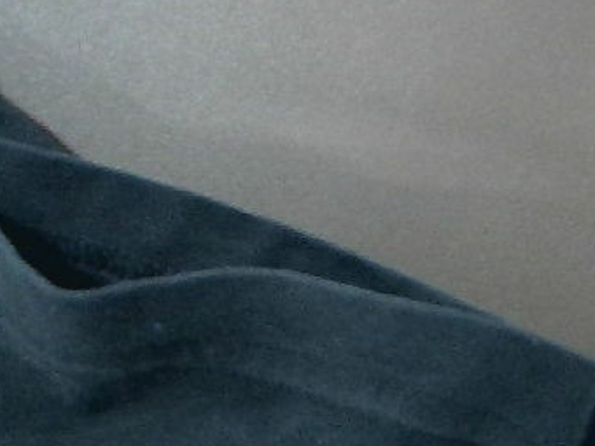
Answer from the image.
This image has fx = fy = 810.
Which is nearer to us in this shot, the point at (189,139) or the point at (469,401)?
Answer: The point at (469,401).
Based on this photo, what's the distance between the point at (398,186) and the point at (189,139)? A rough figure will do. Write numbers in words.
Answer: Forty-four millimetres.
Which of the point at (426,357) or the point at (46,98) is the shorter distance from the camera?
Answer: The point at (426,357).
